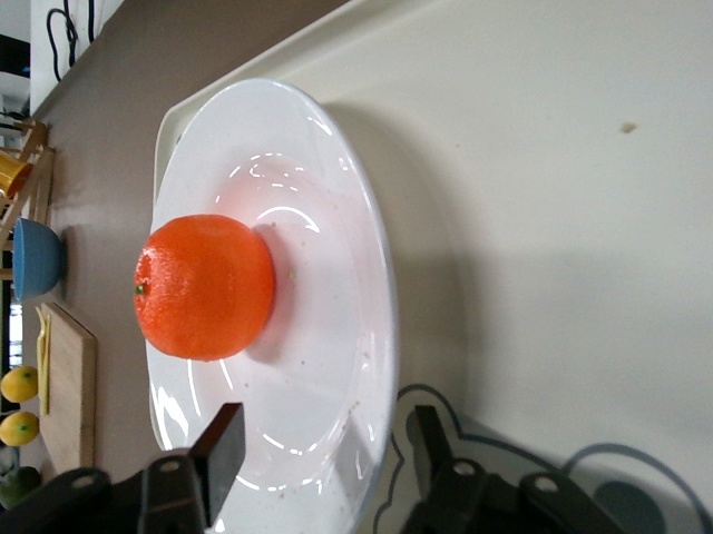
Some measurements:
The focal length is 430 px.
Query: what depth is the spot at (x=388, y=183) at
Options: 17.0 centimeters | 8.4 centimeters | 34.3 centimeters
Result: 17.0 centimeters
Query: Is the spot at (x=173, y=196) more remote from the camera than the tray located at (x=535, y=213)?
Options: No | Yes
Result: Yes
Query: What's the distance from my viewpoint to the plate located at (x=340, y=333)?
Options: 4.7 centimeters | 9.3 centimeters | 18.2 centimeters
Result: 18.2 centimeters
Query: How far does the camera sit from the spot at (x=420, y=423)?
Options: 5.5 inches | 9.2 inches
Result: 5.5 inches
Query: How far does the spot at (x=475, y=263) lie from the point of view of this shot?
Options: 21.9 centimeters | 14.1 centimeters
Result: 14.1 centimeters
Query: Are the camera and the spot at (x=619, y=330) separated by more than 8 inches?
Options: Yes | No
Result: No
